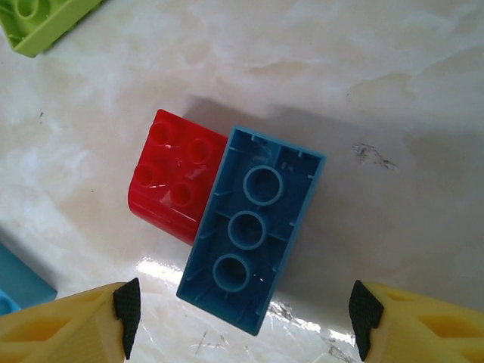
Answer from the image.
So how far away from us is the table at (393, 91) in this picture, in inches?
about 4.2 in
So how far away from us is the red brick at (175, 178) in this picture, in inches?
about 4.3 in
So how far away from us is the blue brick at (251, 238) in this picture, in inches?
about 4.1 in
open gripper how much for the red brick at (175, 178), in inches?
about 1.1 in
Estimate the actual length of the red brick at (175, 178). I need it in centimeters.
about 4.3 cm
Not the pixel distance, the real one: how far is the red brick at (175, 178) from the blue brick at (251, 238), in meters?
about 0.035 m
